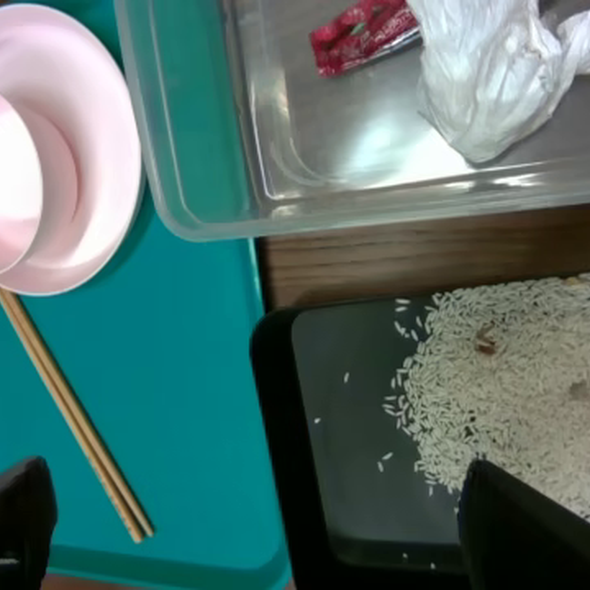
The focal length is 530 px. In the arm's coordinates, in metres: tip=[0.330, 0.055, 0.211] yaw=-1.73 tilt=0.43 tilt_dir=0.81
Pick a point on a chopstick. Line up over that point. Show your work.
Chopstick: at (130, 510)
Where the gripper would land: (395, 286)
Gap right in the image ≈ -0.180 m
Gap up in the image ≈ -0.180 m
Image right, in the arm's axes = (cos(yaw), sin(yaw)) = (cos(-1.73), sin(-1.73)) = (-0.159, -0.987)
Image up, in the arm's axes = (-sin(yaw), cos(yaw)) = (0.987, -0.159)
Move = gap right * image right + gap up * image up = -0.180 * (-0.159, -0.987) + (-0.180) * (0.987, -0.159) = (-0.149, 0.206) m
New position = tip + move = (0.330, 0.055) + (-0.149, 0.206) = (0.181, 0.261) m
Length of the move = sqrt((-0.149)^2 + 0.206^2) = 0.254 m
Lined up already (within 0.02 m)? 0.254 >= 0.02, so no
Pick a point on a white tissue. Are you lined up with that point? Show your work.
White tissue: at (500, 66)
Where the gripper would land: (395, 286)
Gap right in the image ≈ 0.041 m
Gap up in the image ≈ 0.102 m
Image right, in the arm's axes = (cos(yaw), sin(yaw)) = (cos(-1.73), sin(-1.73)) = (-0.159, -0.987)
Image up, in the arm's axes = (-sin(yaw), cos(yaw)) = (0.987, -0.159)
Move = gap right * image right + gap up * image up = 0.041 * (-0.159, -0.987) + 0.102 * (0.987, -0.159) = (0.094, -0.057) m
New position = tip + move = (0.330, 0.055) + (0.094, -0.057) = (0.424, -0.002) m
Length of the move = sqrt(0.094^2 + (-0.057)^2) = 0.110 m
Lined up (within 0.02 m)? 0.110 >= 0.02, so no
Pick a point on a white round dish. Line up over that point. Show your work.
White round dish: at (27, 51)
Where the gripper would land: (395, 286)
Gap right in the image ≈ -0.250 m
Gap up in the image ≈ 0.143 m
Image right, in the arm's axes = (cos(yaw), sin(yaw)) = (cos(-1.73), sin(-1.73)) = (-0.159, -0.987)
Image up, in the arm's axes = (-sin(yaw), cos(yaw)) = (0.987, -0.159)
Move = gap right * image right + gap up * image up = -0.250 * (-0.159, -0.987) + 0.143 * (0.987, -0.159) = (0.181, 0.224) m
New position = tip + move = (0.330, 0.055) + (0.181, 0.224) = (0.511, 0.279) m
Length of the move = sqrt(0.181^2 + 0.224^2) = 0.288 m
Lined up already (within 0.02 m)? 0.288 >= 0.02, so no
